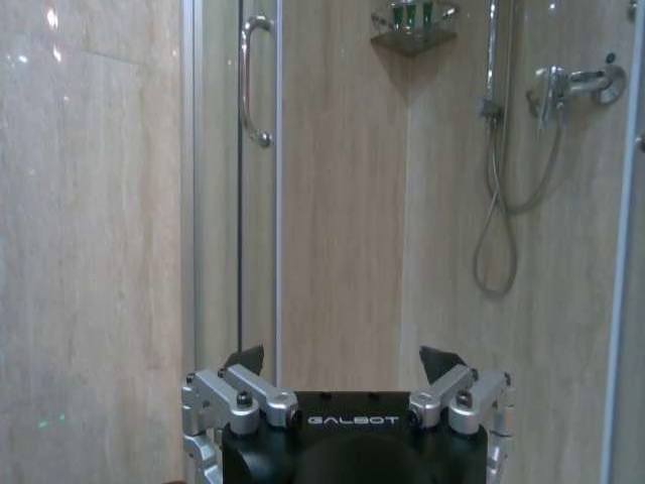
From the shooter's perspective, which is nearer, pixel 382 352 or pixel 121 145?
pixel 121 145

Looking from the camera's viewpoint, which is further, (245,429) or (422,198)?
(422,198)

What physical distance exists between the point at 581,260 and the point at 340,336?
0.778 m

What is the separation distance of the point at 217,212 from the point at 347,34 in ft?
2.265

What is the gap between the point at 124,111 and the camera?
2.731 ft

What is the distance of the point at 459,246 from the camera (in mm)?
1189

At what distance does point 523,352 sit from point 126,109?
4.072ft

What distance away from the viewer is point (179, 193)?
91.2 cm

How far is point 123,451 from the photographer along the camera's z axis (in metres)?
0.876

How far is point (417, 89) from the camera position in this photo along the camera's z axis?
1.351 m

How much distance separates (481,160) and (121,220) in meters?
1.105

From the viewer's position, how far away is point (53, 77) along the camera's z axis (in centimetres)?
75.6

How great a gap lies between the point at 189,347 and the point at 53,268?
1.142 ft

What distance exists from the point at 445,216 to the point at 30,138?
122.6 cm

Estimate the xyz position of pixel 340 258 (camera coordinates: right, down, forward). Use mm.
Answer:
(54, 29, 1247)

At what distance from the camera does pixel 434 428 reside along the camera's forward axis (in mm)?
142

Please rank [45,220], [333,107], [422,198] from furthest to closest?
1. [422,198]
2. [333,107]
3. [45,220]

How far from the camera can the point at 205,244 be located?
3.046 ft

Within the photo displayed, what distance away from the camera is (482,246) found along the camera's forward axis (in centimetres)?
111.7

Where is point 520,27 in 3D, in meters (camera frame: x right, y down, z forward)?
(0.600, -0.510, 1.008)

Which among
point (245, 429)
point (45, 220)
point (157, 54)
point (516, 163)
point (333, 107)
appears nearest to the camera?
point (245, 429)

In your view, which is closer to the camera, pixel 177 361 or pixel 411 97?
pixel 177 361

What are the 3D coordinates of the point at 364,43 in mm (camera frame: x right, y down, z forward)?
(146, -582, 1245)
